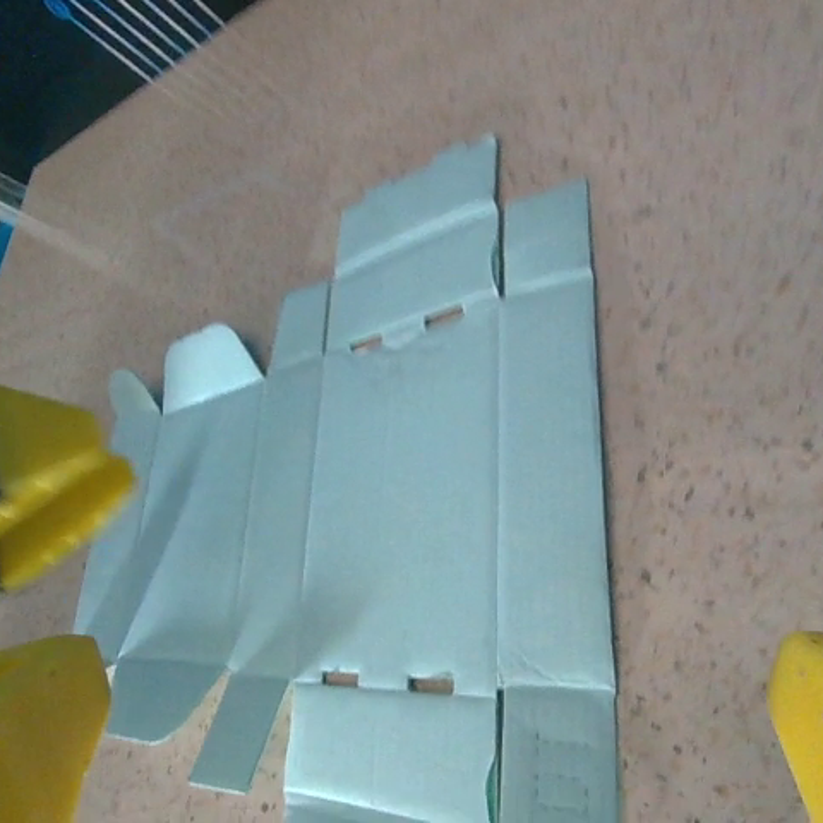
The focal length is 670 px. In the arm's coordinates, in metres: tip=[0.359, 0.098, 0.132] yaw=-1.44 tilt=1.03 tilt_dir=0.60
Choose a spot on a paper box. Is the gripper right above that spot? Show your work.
Paper box: pixel (407, 515)
Going straight down, the gripper lands at: (706, 685)
Offset right in the image ≈ -0.104 m
Offset up in the image ≈ 0.066 m
Image right, in the arm's axes = (cos(yaw), sin(yaw)) = (cos(-1.44), sin(-1.44)) = (0.130, -0.991)
Image up, in the arm's axes = (-sin(yaw), cos(yaw)) = (0.991, 0.130)
Move = offset right × image right + offset up × image up = -0.104 × (0.130, -0.991) + 0.066 × (0.991, 0.130) = (0.052, 0.112) m
New position = tip + move = (0.359, 0.098) + (0.052, 0.112) = (0.411, 0.210) m
Distance to move = √(0.052² + 0.112²) = 0.123 m
Lined up (within 0.02 m)? 0.123 ≥ 0.02, so no
